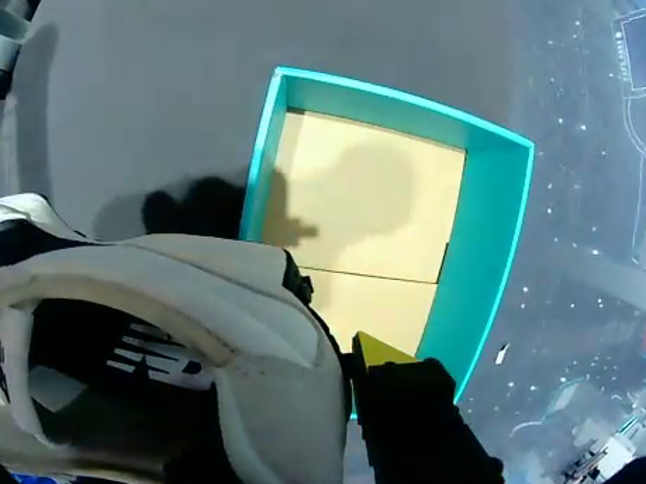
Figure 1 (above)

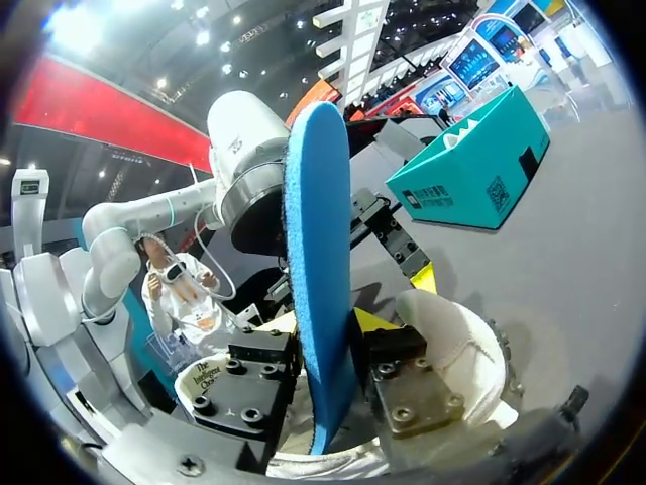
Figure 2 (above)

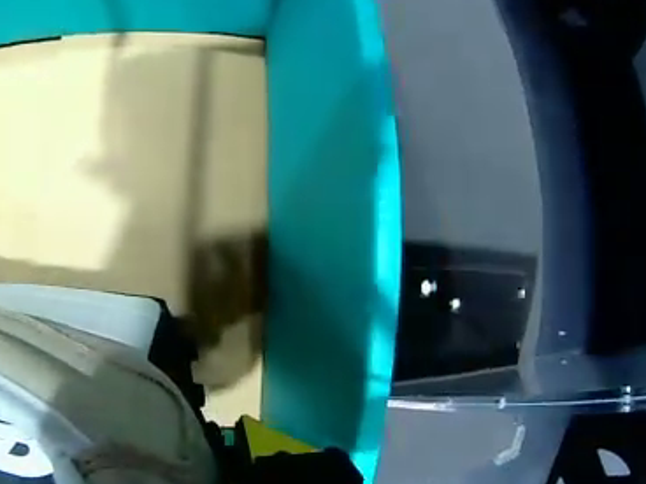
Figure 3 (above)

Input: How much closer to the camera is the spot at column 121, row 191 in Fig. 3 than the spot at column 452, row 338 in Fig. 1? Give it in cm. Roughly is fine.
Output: 18 centimetres
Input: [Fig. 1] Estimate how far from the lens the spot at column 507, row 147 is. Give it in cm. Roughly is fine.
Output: roughly 30 centimetres
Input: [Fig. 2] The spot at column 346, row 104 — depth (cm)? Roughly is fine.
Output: roughly 626 centimetres
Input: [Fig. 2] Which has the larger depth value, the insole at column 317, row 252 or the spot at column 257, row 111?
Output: the spot at column 257, row 111
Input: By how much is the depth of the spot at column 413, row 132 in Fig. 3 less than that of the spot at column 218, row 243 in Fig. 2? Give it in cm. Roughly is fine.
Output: 235 centimetres
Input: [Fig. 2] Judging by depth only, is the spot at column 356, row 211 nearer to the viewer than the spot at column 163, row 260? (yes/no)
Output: yes
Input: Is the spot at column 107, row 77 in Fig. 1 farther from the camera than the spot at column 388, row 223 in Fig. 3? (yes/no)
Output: yes
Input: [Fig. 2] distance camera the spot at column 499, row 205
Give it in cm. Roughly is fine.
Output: roughly 24 centimetres
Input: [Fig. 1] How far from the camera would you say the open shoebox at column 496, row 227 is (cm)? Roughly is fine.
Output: roughly 33 centimetres
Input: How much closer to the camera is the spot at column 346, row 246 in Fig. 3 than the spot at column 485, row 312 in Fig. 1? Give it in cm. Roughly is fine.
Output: 20 centimetres
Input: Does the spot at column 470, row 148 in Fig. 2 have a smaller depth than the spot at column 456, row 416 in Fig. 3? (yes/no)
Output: yes
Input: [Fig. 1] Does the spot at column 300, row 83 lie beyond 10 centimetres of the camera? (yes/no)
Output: yes
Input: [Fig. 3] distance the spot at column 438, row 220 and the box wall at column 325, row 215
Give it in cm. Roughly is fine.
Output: roughly 17 centimetres
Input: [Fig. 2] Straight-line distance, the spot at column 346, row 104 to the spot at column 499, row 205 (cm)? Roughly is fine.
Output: roughly 738 centimetres
